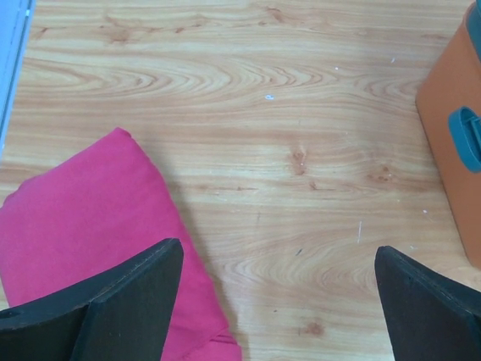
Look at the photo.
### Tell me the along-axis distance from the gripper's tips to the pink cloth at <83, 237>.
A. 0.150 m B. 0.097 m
B.

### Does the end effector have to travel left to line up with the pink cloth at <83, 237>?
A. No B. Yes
B.

